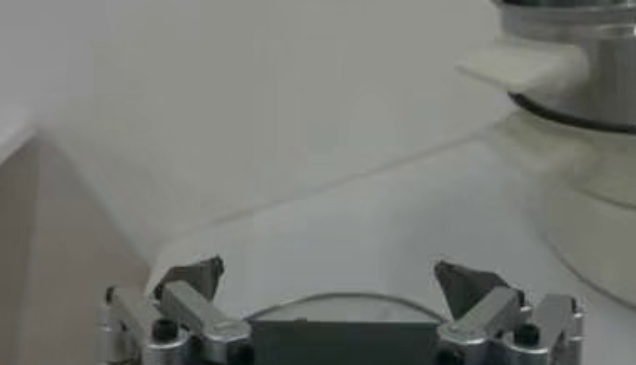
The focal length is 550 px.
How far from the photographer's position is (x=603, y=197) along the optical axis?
365 millimetres

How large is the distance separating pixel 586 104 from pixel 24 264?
0.72m

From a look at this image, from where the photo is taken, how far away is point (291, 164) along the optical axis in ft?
2.31

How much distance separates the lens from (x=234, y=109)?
668 millimetres

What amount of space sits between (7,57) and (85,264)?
29.0cm

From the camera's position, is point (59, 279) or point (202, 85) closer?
point (202, 85)

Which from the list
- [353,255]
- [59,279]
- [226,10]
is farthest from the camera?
[59,279]

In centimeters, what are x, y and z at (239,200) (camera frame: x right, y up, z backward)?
(-10.3, -2.3, -72.1)

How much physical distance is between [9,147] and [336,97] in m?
0.38

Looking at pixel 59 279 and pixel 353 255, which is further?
pixel 59 279

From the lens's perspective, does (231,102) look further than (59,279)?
No

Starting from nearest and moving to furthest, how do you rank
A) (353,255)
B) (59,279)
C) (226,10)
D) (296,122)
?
(353,255)
(226,10)
(296,122)
(59,279)

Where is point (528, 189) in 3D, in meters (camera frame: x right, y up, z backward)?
(0.212, -0.006, -0.560)

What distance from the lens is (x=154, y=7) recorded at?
61.2 centimetres

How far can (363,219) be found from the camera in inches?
24.13

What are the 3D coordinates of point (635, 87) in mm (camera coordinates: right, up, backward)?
(173, 52, -298)

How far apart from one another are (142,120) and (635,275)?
1.767ft

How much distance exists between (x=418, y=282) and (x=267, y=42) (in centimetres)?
32.3

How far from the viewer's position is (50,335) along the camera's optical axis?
798 mm

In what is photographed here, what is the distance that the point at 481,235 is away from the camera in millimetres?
523

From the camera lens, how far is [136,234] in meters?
0.74

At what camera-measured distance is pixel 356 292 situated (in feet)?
1.66

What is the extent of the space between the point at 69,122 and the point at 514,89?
0.55 metres
